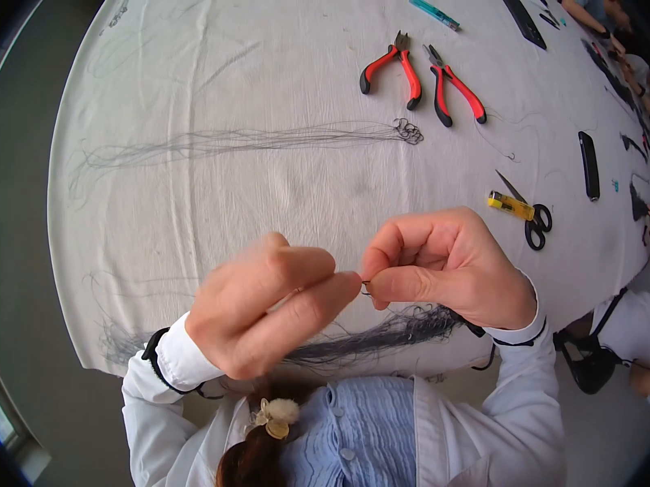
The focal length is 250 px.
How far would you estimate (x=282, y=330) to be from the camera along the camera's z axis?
0.280 ft

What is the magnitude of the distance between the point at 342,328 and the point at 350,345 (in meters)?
0.023

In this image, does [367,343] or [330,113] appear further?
[367,343]

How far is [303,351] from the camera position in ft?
0.870

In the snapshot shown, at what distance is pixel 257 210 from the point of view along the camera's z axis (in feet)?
0.801

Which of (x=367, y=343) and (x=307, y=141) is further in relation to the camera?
(x=367, y=343)

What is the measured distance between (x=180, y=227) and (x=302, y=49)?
24.6 cm

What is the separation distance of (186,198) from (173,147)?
0.210 feet

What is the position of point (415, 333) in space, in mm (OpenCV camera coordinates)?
(106, 106, 266)

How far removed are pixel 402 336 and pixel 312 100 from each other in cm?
27.9

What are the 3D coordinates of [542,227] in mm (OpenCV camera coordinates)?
(314, -25, 258)

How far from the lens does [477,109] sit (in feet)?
0.777

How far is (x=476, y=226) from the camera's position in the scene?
4.61 inches

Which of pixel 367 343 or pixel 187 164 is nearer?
pixel 187 164

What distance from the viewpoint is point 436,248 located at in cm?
12.9

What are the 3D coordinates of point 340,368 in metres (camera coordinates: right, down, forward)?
(0.018, 0.146, 0.266)

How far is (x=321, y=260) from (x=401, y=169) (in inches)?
7.42

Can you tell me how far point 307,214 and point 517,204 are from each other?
0.877ft

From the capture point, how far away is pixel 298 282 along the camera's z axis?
8.7 cm

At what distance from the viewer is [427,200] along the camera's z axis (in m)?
0.251

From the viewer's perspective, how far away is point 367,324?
0.873 feet
